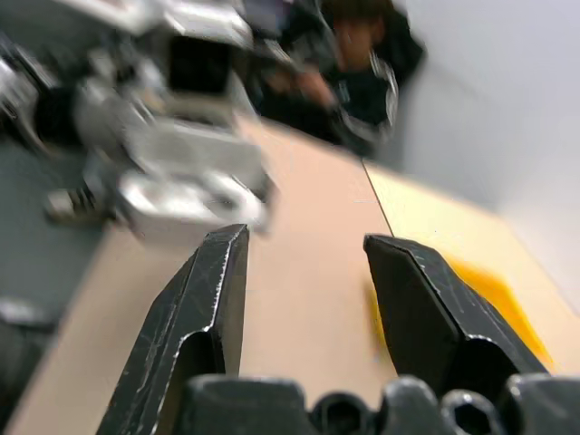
[INFO] depth to the point at (387,289) (centimeters): 8.9
[INFO] the point at (237,43) camera distance (centimeters): 18.8
[INFO] shallower of the point at (438,327) and the point at (375,248): point at (438,327)
[INFO] camera-nearest of the point at (29,62) and the point at (228,140): point at (228,140)
[INFO] range the point at (29,62) to the point at (375,248) (centimeters): 33.8
[INFO] depth reading for the point at (233,82) (centimeters): 20.1
